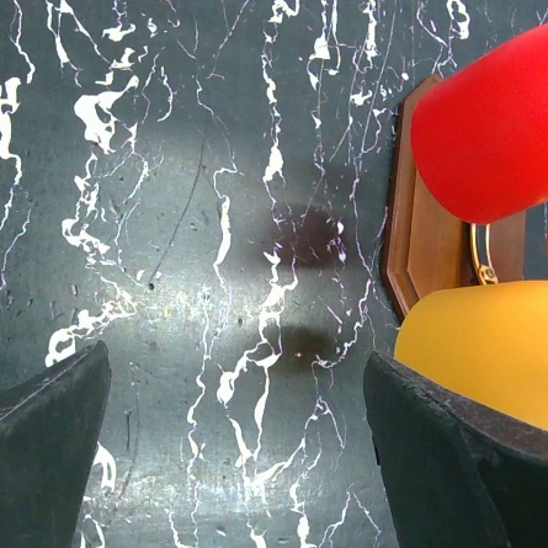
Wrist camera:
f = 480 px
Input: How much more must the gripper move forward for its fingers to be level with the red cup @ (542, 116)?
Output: 10.8 centimetres
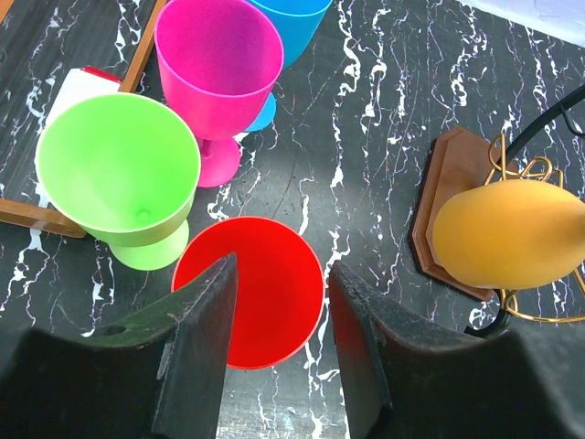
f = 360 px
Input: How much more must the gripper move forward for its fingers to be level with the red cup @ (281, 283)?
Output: 3.8 centimetres
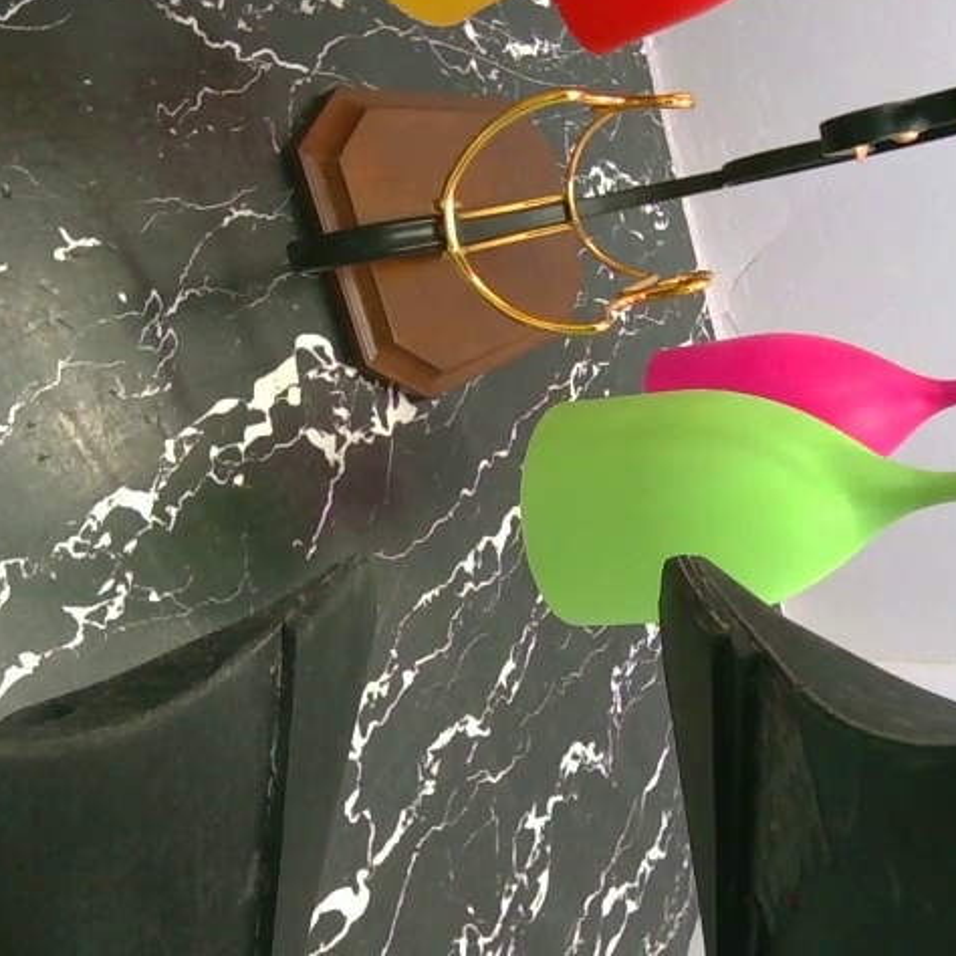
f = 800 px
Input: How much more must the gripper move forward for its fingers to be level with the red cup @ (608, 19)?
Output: 24.8 centimetres
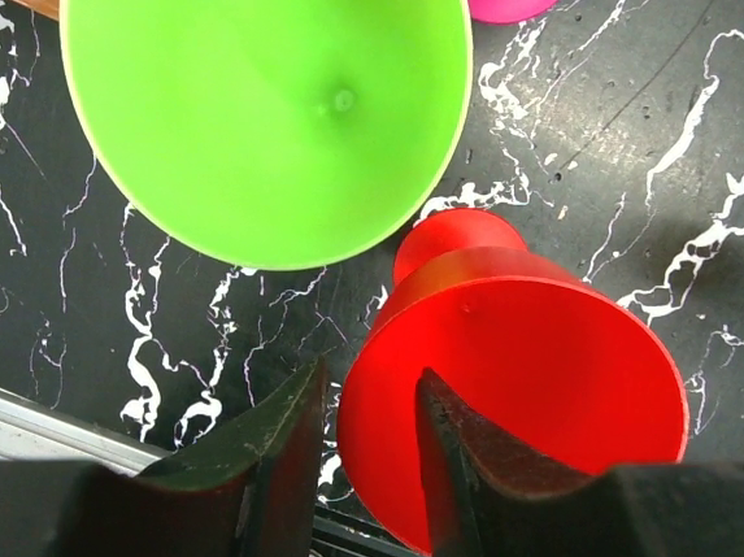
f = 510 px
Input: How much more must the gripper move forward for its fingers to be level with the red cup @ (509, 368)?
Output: 2.4 centimetres
